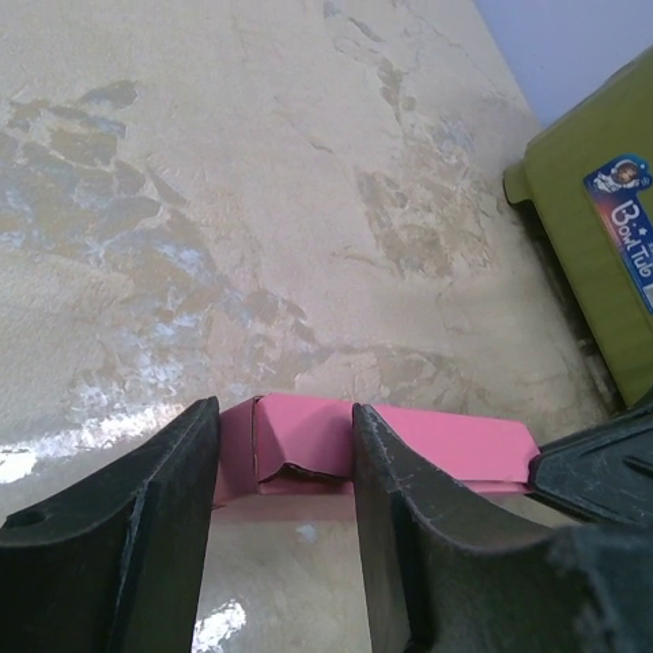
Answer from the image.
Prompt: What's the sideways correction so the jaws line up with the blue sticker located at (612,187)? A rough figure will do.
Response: Right 0.24 meters

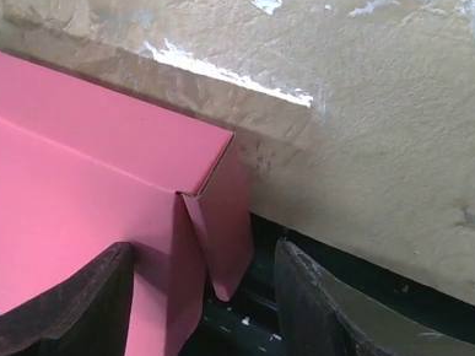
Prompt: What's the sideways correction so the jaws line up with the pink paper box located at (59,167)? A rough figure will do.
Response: Left 0.04 meters

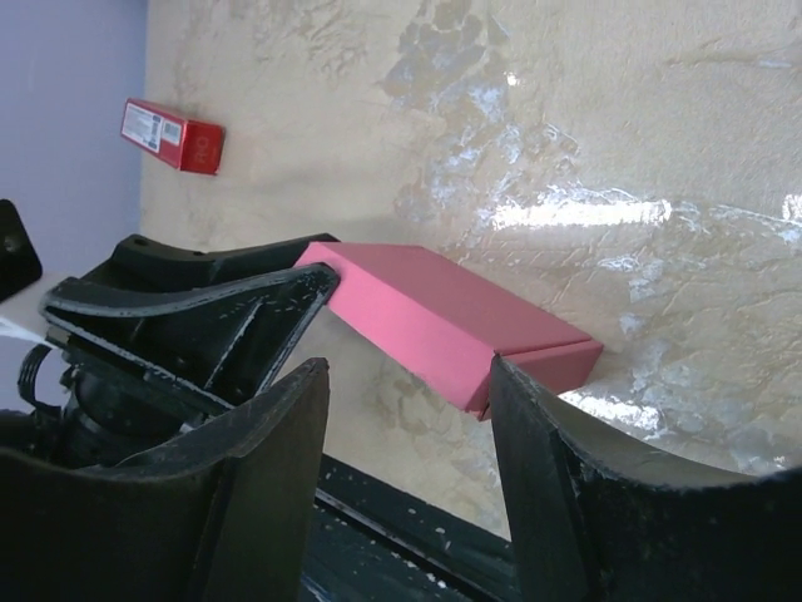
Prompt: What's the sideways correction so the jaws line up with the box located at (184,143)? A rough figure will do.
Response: Left 0.22 meters

